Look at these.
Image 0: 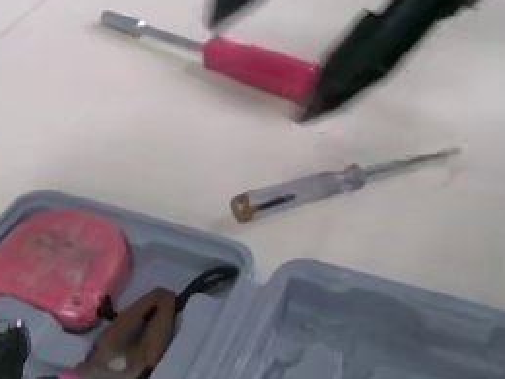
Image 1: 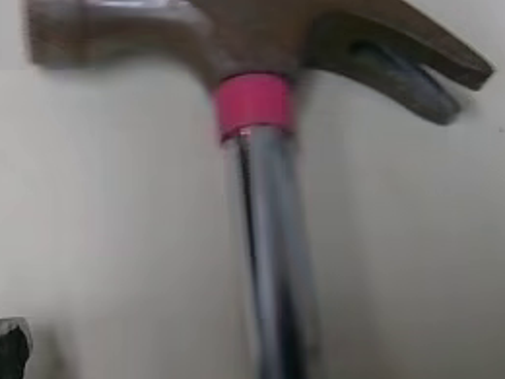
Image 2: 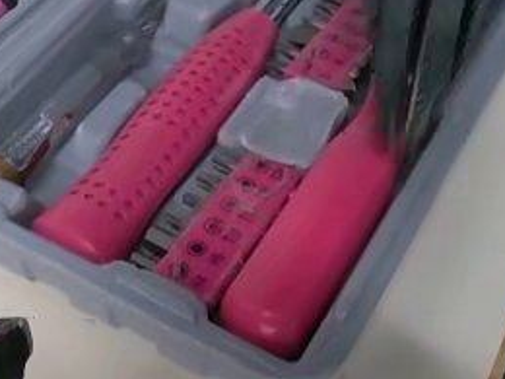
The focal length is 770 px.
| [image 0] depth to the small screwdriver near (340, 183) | 40.0 cm |
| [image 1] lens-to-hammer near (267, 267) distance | 11.0 cm |
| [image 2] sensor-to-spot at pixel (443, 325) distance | 19.9 cm |
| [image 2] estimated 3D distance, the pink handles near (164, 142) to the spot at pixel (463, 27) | 8.0 cm |
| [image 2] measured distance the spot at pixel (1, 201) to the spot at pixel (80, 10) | 7.2 cm |
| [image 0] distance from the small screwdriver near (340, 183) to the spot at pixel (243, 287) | 10.3 cm |
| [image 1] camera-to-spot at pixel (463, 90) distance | 13.6 cm |
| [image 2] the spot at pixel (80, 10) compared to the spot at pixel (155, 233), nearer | The spot at pixel (155, 233) |
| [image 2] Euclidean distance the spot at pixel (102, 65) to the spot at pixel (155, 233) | 6.4 cm |
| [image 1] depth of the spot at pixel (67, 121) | 11.9 cm |
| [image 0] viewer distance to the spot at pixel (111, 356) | 29.4 cm |
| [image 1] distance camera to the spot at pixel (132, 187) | 11.6 cm |
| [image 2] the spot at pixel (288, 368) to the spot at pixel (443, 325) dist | 5.2 cm |
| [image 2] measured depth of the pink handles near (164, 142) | 20.8 cm |
